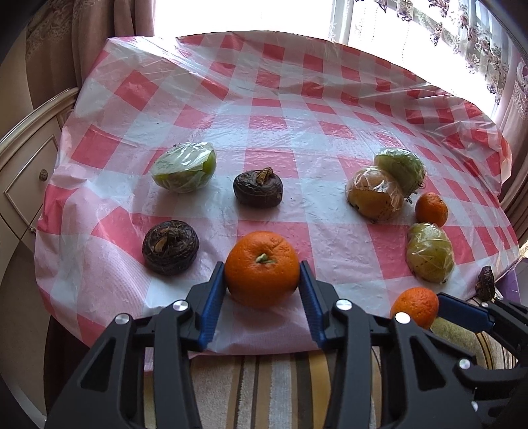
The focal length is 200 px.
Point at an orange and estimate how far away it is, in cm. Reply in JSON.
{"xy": [263, 270], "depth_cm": 9.7}
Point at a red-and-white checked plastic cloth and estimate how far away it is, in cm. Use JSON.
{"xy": [307, 108], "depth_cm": 35.8}
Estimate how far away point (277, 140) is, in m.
0.251
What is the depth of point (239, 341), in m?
0.099
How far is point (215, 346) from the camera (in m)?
0.096
